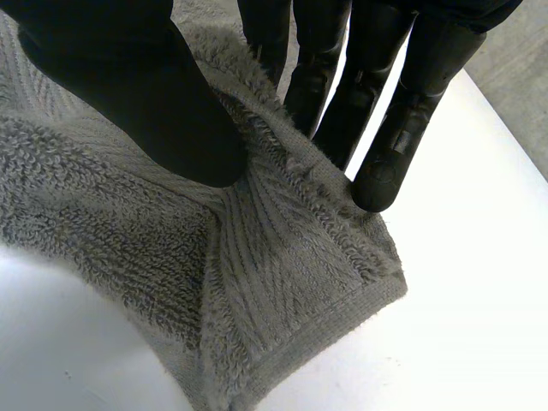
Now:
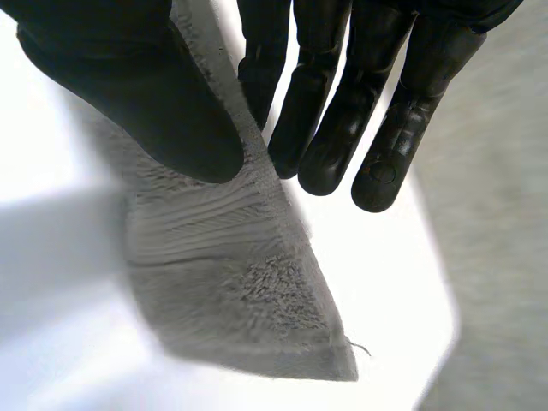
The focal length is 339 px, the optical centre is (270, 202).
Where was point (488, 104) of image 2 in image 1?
out of view
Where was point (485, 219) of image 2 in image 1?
out of view
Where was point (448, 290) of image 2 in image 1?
out of view
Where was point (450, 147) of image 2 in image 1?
out of view
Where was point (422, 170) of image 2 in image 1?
out of view
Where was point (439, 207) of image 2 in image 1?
out of view
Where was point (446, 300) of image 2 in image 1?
out of view
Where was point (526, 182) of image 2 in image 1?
out of view
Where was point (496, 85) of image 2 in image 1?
out of view
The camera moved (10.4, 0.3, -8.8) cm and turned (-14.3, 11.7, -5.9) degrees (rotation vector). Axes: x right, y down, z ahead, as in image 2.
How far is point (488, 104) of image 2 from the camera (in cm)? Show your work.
Same point in image 1: out of view, so can't triangulate
Estimated depth ≈ 59.3 cm
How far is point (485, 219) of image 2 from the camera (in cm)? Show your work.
Same point in image 1: out of view, so can't triangulate
Estimated depth ≈ 63.3 cm
